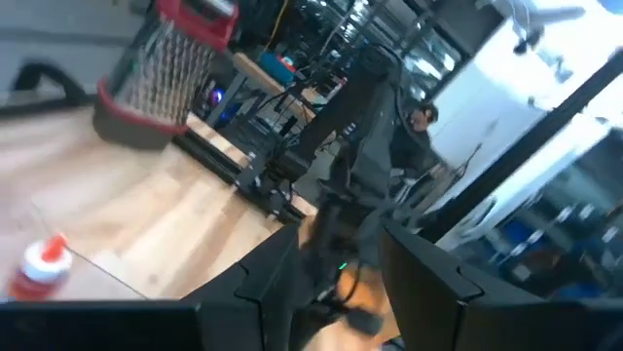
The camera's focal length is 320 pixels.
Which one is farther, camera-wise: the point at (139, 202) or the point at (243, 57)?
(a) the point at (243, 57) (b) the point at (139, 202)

a

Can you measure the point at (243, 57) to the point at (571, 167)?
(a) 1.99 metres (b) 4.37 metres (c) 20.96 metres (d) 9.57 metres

b

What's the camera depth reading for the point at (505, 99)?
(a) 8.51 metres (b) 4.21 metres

b

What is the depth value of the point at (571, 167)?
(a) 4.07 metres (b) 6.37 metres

a

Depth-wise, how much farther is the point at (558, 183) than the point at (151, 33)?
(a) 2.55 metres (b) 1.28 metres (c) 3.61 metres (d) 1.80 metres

c

